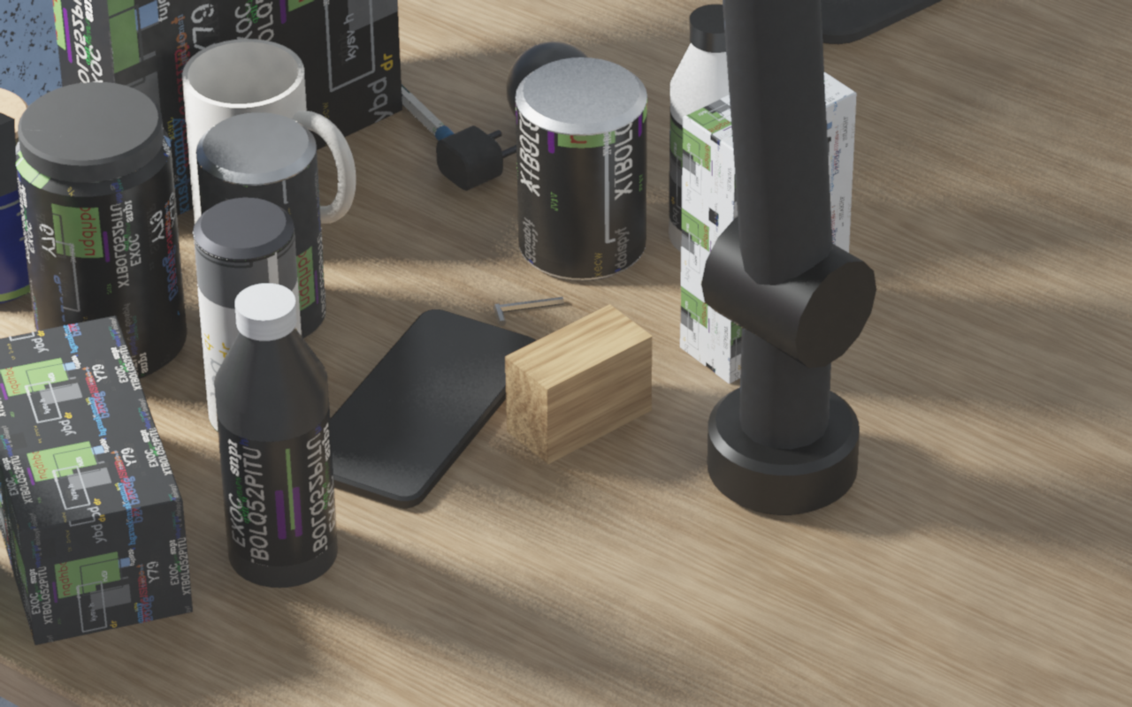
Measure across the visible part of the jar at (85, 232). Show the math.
Physical size ≈ 8.3 cm
Edges: (24, 238), (177, 224)
Apparent size = √((177 − 24)² + (238 − 224)²) = 154 px
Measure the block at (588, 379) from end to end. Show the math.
Physical size ≈ 8.8 cm
Edges: (506, 420), (651, 348)
Apparent size = √((651 − 506)² + (420 − 348)²) = 162 px
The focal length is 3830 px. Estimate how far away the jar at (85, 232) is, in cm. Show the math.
Distance = focal length × physical size / apparent size = 3830 × 8.3 / 154 = 206.4 cm
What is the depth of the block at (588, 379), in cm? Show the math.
Distance = focal length × physical size / apparent size = 3830 × 8.8 / 162 = 208.0 cm
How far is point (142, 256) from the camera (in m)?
2.08
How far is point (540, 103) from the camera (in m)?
2.14
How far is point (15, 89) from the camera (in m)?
2.71
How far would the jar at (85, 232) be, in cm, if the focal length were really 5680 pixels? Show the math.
Distance = focal length × physical size / apparent size = 5680 × 8.3 / 154 = 306.1 cm
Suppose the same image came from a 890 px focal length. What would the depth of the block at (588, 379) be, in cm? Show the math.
Distance = focal length × physical size / apparent size = 890 × 8.8 / 162 = 48.3 cm
